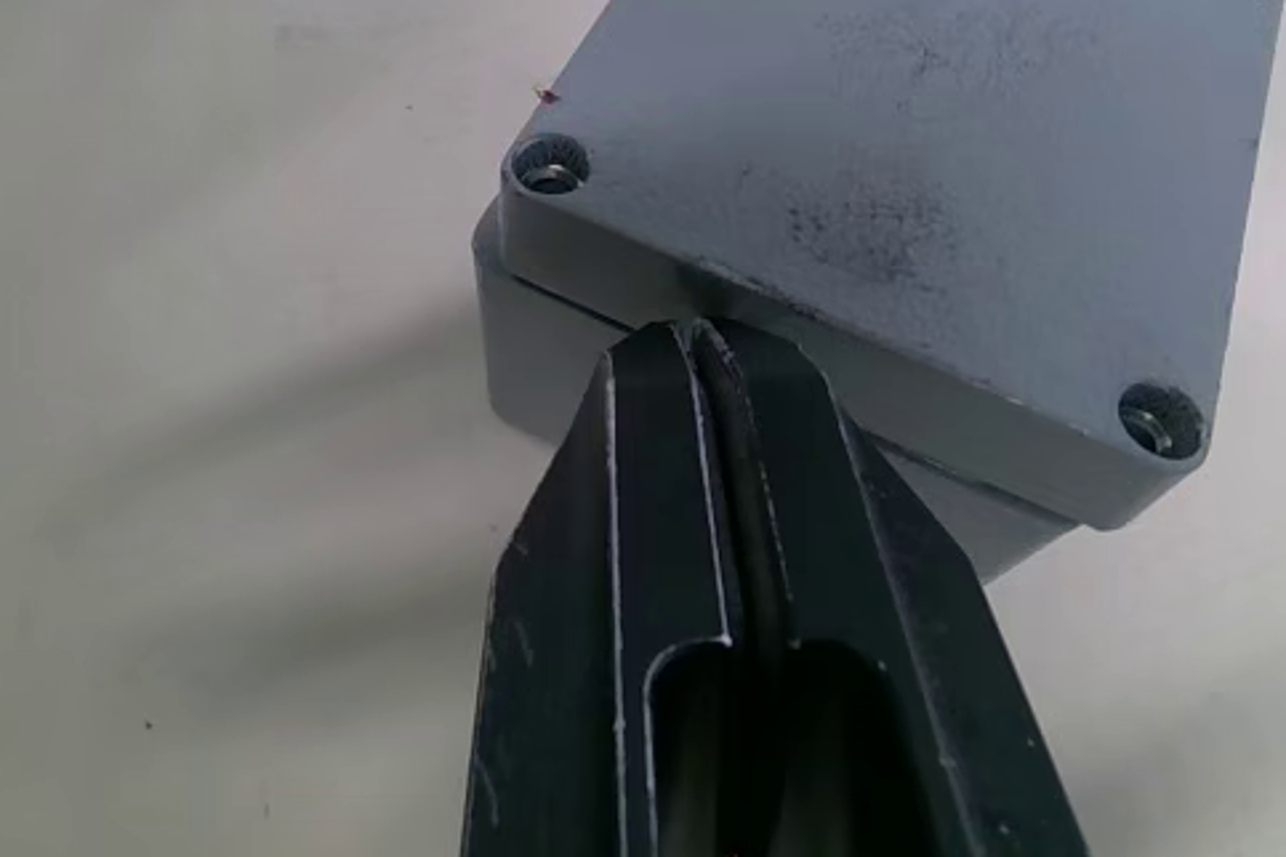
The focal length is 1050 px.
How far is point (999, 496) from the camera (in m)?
0.099
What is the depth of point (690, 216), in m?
0.095
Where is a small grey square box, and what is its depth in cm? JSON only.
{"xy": [914, 107], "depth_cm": 10.4}
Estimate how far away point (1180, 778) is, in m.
0.128
